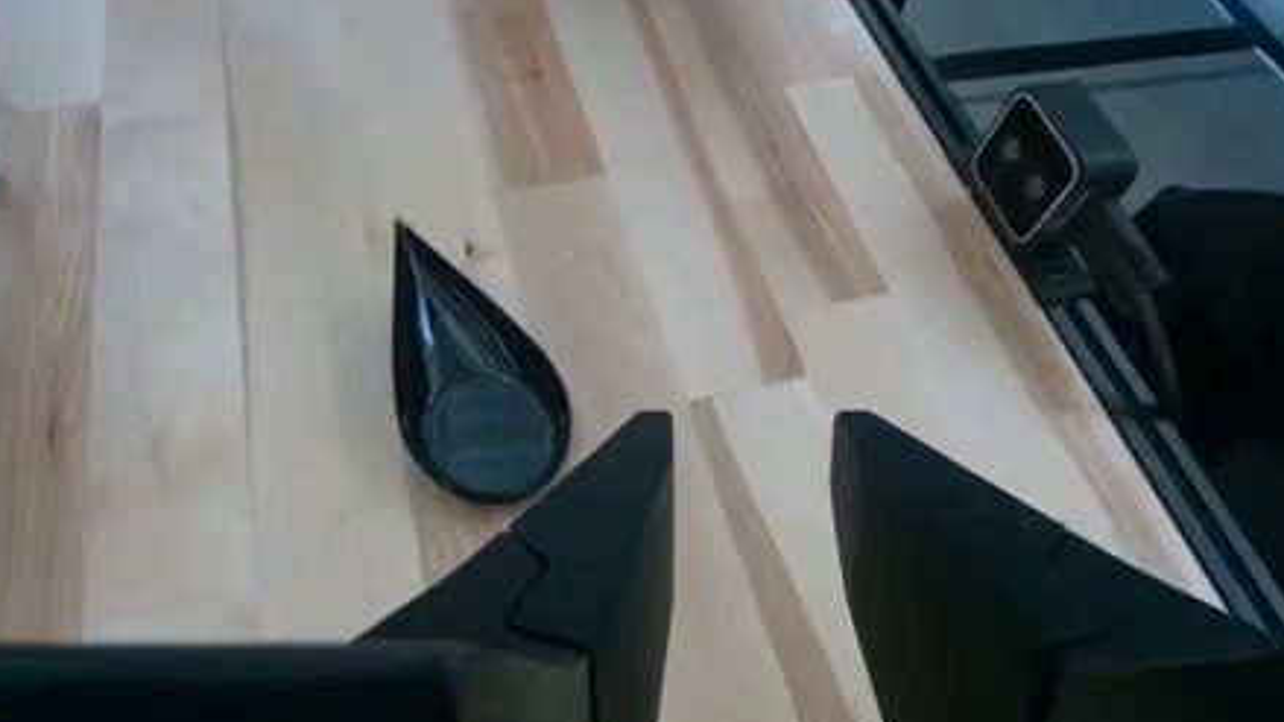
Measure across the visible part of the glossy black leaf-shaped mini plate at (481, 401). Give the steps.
True size: about 4.5 cm
Opposite edges: (402, 423), (507, 318)
Size in pixels = sqrt((507 - 402)^2 + (423 - 318)^2) = 148 px
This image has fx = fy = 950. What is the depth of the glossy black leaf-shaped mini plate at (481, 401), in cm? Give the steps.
Distance from the camera = focal length * true size / size in pixels = 950 * 4.5 / 148 = 28.9 cm
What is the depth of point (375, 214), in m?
0.34
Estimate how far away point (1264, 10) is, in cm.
191.1
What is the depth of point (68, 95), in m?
0.35
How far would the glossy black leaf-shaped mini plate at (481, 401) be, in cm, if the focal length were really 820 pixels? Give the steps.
Distance from the camera = focal length * true size / size in pixels = 820 * 4.5 / 148 = 24.9 cm
